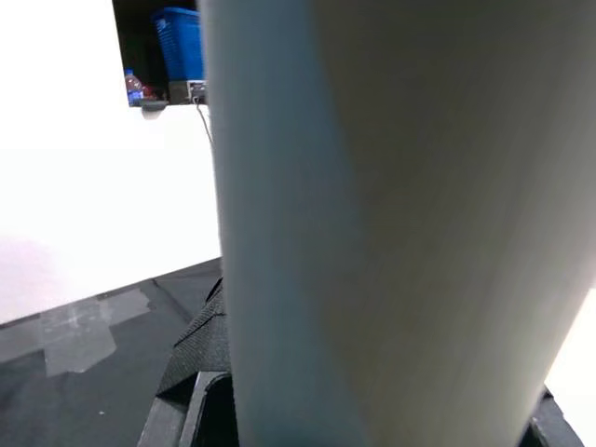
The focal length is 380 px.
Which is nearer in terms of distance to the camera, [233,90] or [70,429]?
[233,90]

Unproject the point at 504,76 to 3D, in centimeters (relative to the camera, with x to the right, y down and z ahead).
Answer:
(1.9, -1.3, 3.6)

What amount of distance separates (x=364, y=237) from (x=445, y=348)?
0.020 metres

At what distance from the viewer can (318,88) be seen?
0.122 ft

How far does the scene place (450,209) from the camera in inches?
1.61

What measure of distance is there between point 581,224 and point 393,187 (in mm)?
26

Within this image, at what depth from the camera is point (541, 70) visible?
0.036 m

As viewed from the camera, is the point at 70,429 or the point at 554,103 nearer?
the point at 554,103

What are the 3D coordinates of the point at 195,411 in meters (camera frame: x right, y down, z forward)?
(-0.017, 0.032, 0.061)

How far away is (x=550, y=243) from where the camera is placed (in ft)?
0.148

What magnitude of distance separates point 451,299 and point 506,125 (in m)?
0.021

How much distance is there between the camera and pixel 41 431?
0.292 m

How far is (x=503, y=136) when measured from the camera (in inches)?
1.50

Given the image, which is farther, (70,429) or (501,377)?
(70,429)

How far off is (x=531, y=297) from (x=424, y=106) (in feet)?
0.098

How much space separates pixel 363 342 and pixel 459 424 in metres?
0.022

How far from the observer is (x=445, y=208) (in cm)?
4.1

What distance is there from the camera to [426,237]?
0.042 metres

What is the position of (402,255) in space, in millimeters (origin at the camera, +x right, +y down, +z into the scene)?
(12, 4, 43)

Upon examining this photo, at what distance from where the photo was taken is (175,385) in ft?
0.208
